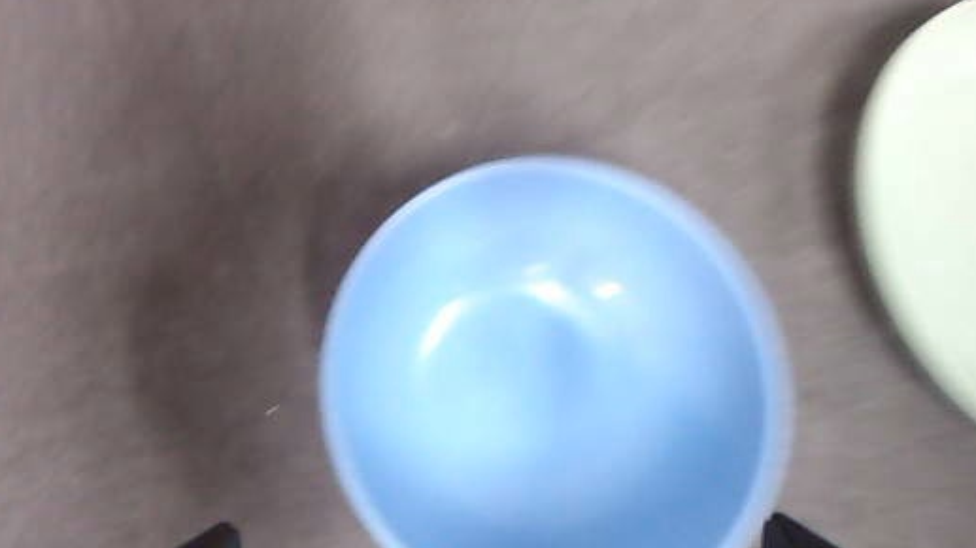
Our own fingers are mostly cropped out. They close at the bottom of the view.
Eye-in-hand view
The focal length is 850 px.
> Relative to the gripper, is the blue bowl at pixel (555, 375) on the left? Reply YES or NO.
NO
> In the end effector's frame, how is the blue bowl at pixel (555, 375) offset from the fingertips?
right 0.016m / down 0.042m / forward 0.162m
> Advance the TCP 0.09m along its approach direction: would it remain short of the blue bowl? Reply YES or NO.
YES
